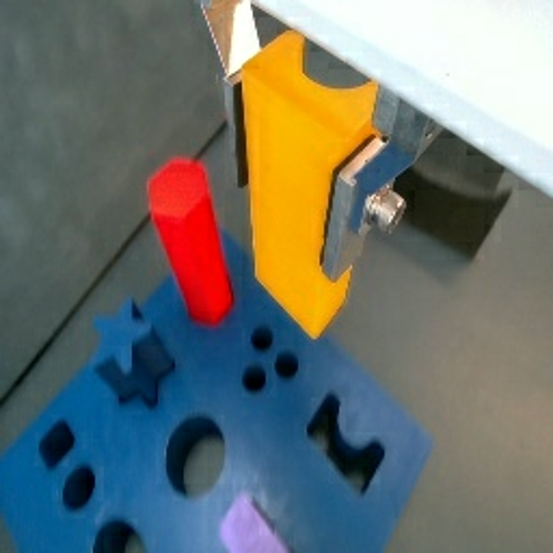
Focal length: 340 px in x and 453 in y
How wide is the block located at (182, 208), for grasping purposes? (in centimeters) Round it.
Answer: 3 cm wide.
